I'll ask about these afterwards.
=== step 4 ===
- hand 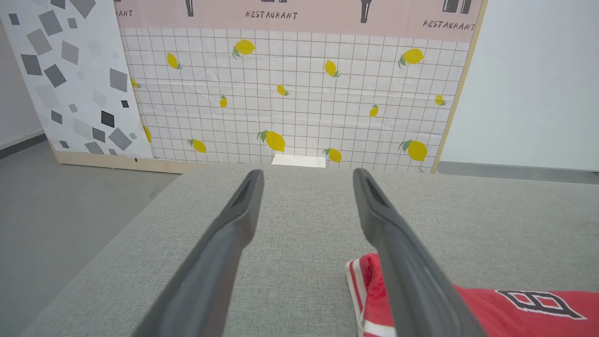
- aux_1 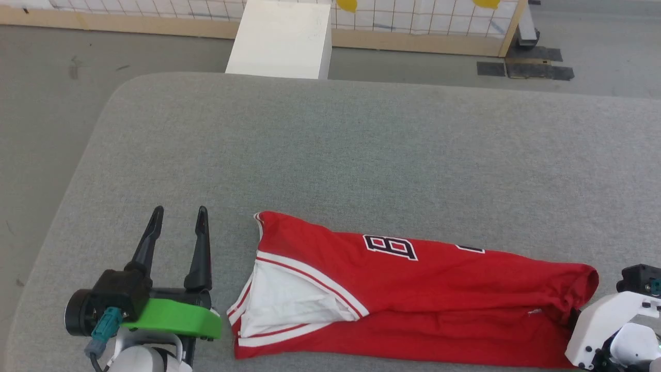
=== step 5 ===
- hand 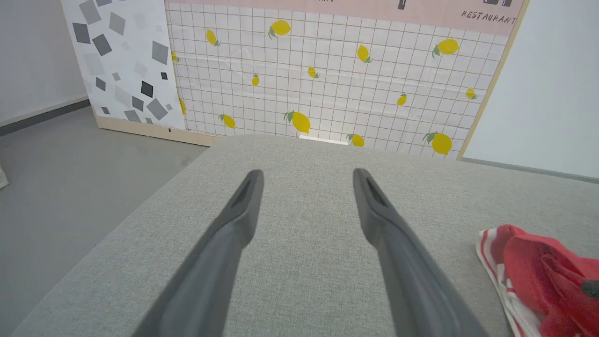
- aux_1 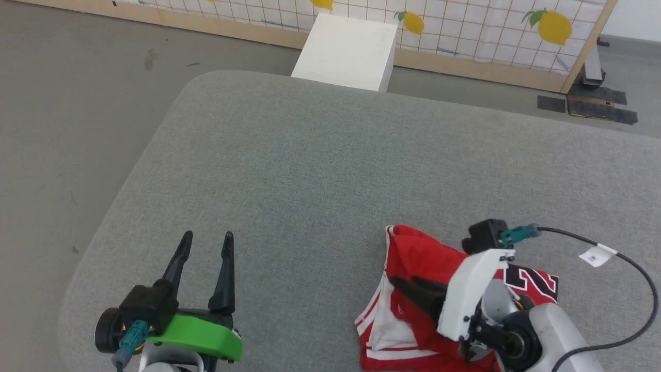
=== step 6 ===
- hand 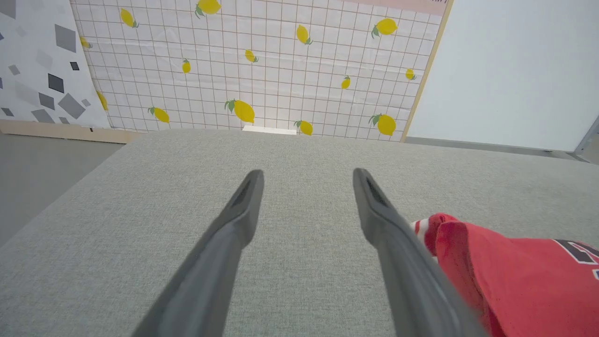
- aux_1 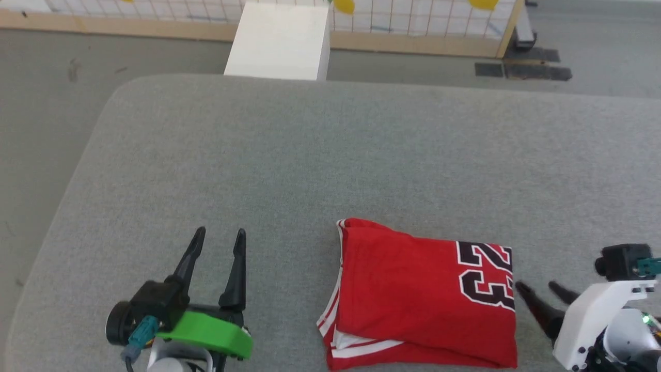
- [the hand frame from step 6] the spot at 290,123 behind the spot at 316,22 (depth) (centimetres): 19.6
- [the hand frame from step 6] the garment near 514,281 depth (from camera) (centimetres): 17.0
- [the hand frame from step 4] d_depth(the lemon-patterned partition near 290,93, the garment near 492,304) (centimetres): 67.5
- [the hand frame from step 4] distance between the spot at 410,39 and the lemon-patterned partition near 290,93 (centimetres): 45.2
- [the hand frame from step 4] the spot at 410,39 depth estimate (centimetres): 76.5
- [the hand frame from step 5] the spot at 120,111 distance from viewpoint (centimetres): 118.6
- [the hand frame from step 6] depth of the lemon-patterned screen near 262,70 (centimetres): 84.2
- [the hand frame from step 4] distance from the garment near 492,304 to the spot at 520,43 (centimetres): 116.8
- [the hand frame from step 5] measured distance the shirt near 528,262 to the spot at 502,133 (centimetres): 114.3
